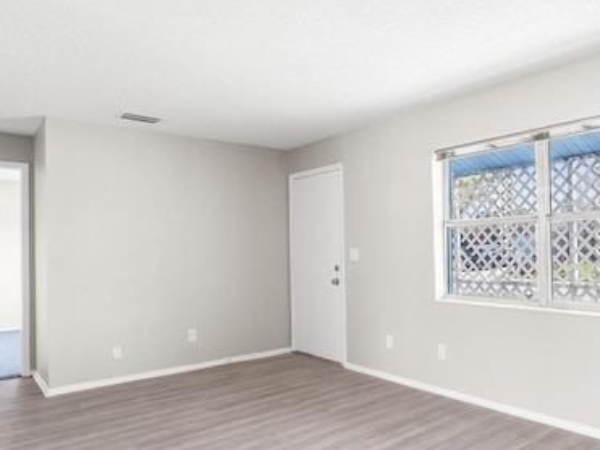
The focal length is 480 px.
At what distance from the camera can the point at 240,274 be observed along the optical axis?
537cm

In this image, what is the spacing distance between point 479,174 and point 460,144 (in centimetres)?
27

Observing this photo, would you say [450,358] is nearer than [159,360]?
Yes

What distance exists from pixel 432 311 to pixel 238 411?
166 cm

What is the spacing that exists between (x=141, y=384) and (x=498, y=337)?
316 cm

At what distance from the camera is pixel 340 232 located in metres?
4.86

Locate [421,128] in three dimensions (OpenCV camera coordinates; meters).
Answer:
(1.02, -0.80, 3.93)

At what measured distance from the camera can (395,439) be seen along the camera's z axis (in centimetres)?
288

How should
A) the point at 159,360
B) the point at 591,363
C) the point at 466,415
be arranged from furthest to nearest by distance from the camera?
1. the point at 159,360
2. the point at 466,415
3. the point at 591,363

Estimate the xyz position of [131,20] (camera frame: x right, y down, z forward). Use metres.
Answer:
(-0.80, -1.01, 2.62)

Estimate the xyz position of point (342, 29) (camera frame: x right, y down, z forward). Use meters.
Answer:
(0.24, -1.03, 2.59)

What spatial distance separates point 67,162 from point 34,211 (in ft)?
2.75

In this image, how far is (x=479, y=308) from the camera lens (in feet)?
11.1

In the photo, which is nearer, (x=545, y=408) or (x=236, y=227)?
(x=545, y=408)

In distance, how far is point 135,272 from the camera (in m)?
4.83

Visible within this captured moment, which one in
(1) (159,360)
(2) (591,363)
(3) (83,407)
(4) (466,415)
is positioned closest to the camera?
(2) (591,363)

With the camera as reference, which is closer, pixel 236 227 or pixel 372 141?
pixel 372 141

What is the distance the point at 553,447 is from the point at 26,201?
503cm

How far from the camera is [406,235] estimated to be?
13.2 ft

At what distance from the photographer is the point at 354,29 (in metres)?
2.58

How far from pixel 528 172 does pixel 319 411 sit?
228 cm

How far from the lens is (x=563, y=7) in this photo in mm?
2172

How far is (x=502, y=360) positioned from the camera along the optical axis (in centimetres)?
320
